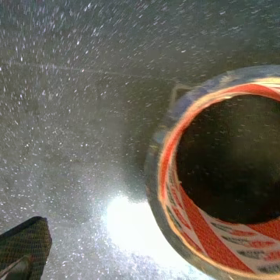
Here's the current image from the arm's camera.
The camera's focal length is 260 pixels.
Question: Give the straight-line distance between the tape roll at pixel (193,225) and the tool tip.
Answer: Something like 2.6 cm.

